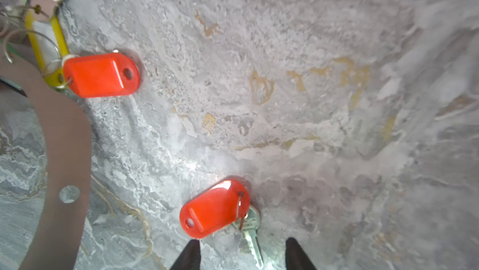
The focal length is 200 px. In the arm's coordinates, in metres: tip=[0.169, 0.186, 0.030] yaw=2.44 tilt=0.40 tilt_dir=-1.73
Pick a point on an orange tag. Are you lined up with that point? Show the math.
Orange tag: pixel (221, 205)
Spot straight below the gripper: (246, 224)
Error right in the picture ≈ -0.014 m
Error up in the picture ≈ 0.012 m
Picture right, in the arm's axes = (cos(yaw), sin(yaw)) = (cos(2.44), sin(2.44)) = (-0.764, 0.645)
Picture up, in the arm's axes = (-sin(yaw), cos(yaw)) = (-0.645, -0.764)
Move = error right * picture right + error up * picture up = -0.014 * (-0.764, 0.645) + 0.012 * (-0.645, -0.764) = (0.003, -0.018) m
Target = tip + move = (0.169, 0.186) + (0.003, -0.018) = (0.172, 0.168) m
Distance to move = sqrt(0.003^2 + (-0.018)^2) = 0.018 m
Lined up (within 0.02 m)? 0.018 < 0.02, so yes
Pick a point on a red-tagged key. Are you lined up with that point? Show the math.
Red-tagged key: pixel (103, 75)
Spot straight below the gripper: (246, 224)
Error right in the picture ≈ -0.083 m
Error up in the picture ≈ 0.082 m
Picture right, in the arm's axes = (cos(yaw), sin(yaw)) = (cos(2.44), sin(2.44)) = (-0.764, 0.645)
Picture up, in the arm's axes = (-sin(yaw), cos(yaw)) = (-0.645, -0.764)
Move = error right * picture right + error up * picture up = -0.083 * (-0.764, 0.645) + 0.082 * (-0.645, -0.764) = (0.011, -0.116) m
Target = tip + move = (0.169, 0.186) + (0.011, -0.116) = (0.180, 0.070) m
Distance to move = sqrt(0.011^2 + (-0.116)^2) = 0.117 m
Lined up (within 0.02 m)? 0.117 >= 0.02, so no
